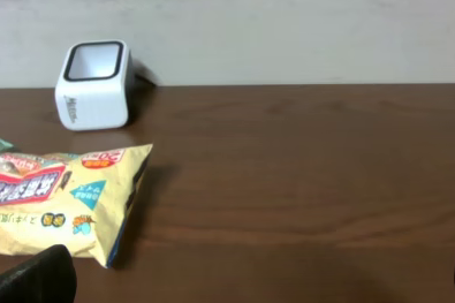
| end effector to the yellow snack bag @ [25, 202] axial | 19.0 cm |
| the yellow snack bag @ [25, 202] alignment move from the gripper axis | 19.8 cm to the left / 10.4 cm down |
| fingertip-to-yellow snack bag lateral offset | 19.8 cm to the left |
